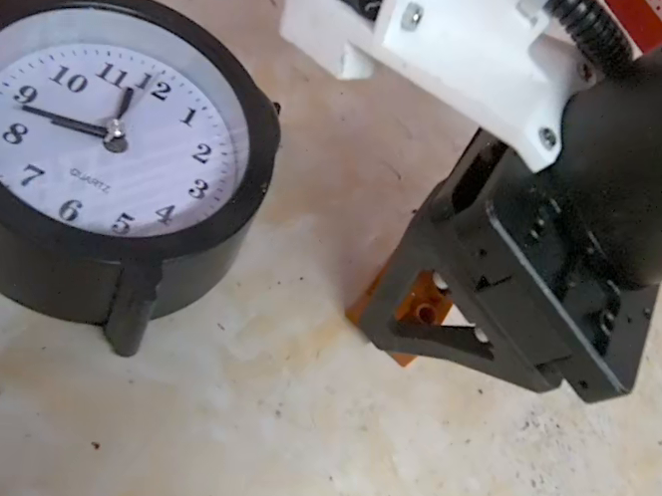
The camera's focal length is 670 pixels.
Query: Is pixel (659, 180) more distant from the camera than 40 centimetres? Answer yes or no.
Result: No.
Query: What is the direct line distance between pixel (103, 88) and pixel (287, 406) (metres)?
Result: 0.122 metres.
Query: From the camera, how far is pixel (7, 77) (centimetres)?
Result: 22.1 centimetres.
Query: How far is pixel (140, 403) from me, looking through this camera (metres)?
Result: 0.223 metres.
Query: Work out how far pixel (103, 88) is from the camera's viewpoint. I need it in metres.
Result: 0.239 metres.
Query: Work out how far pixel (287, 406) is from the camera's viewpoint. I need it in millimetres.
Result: 242 millimetres.
